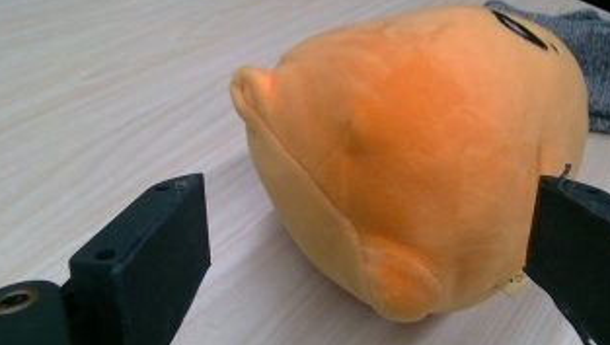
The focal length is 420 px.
Pick the nearer of the orange plush toy at pixel <425, 149> and the spot at <349, 322>. Answer in JSON.
Answer:
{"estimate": "orange plush toy at pixel <425, 149>"}
Pick the nearer of the spot at <595, 287> and the spot at <6, 26>. Answer in JSON.
Answer:
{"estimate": "spot at <595, 287>"}
Pick the nearer of the spot at <96, 299> and the spot at <102, 176>. Answer in JSON.
Answer:
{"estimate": "spot at <96, 299>"}
Pick the nearer of the spot at <137, 117> and the spot at <193, 18>. Answer in JSON.
Answer:
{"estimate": "spot at <137, 117>"}
